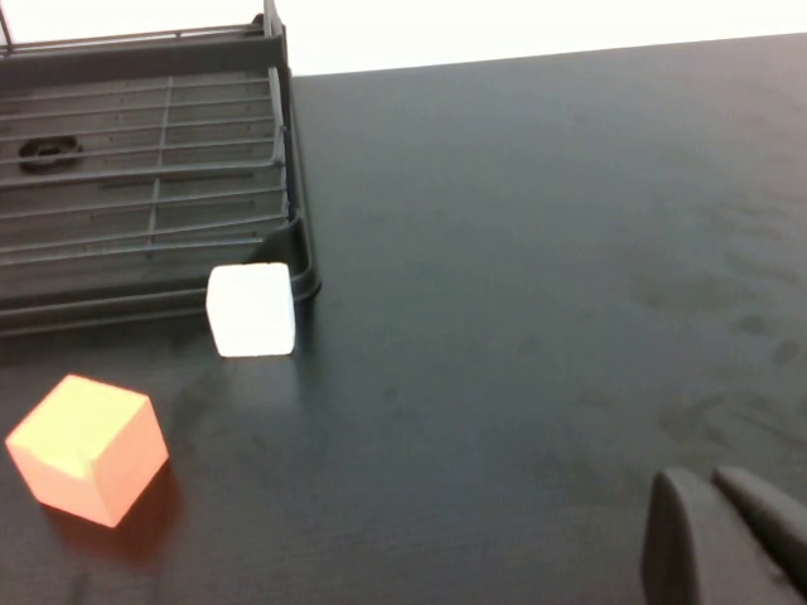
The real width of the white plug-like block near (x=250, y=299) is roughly 4.1 cm.
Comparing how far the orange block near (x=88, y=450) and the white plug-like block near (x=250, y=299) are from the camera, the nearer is the orange block.
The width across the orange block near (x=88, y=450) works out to 5.3 cm.
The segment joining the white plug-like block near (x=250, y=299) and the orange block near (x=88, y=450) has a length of 10.7 cm.
